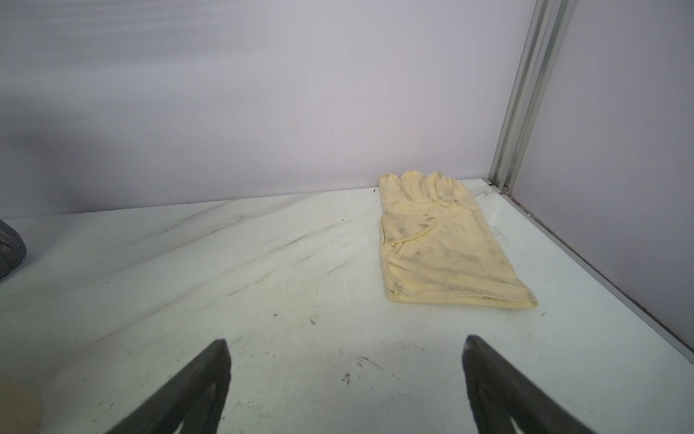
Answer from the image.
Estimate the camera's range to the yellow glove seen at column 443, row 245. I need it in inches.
I'd estimate 11.1 in.
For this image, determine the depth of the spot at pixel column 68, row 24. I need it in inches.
Looks like 12.0 in.
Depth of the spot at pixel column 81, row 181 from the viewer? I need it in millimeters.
Its depth is about 404 mm.
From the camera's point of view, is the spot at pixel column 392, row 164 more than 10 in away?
Yes
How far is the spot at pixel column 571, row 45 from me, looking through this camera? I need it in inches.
I'd say 12.2 in.
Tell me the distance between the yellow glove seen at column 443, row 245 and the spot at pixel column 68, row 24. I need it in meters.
Straight line: 0.530 m.
